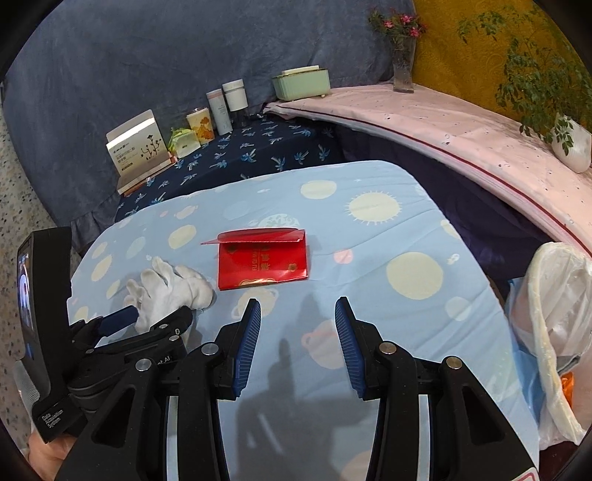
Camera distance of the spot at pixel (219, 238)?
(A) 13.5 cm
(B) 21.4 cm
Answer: B
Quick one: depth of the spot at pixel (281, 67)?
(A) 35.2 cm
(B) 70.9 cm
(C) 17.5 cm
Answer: B
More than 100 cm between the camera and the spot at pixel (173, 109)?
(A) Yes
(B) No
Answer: B
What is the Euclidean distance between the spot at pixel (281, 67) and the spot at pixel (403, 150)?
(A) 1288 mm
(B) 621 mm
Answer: B
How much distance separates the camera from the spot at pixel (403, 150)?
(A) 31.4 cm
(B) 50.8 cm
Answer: B
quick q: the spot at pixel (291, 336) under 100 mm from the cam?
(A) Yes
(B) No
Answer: B
